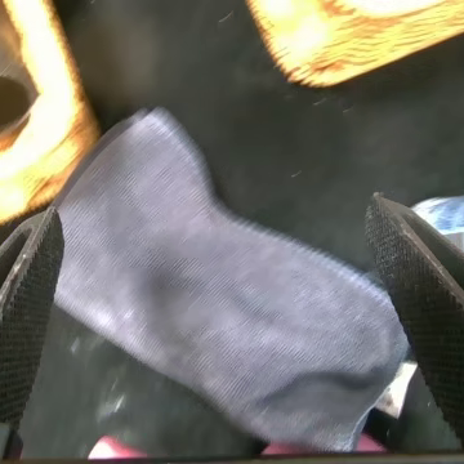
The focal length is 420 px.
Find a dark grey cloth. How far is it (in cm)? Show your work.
Pixel: (235, 308)
Edge pixels: (74, 182), (379, 395)
Span in pixels = √((379 - 74)² + (395 - 182)²) = 372 px
True span ≈ 16.8 cm
Distance = focal length · true span / span in pixels = 420 · 16.8 / 372 = 19.0 cm
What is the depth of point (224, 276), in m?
0.188
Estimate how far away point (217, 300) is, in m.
0.186
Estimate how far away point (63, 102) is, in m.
0.148
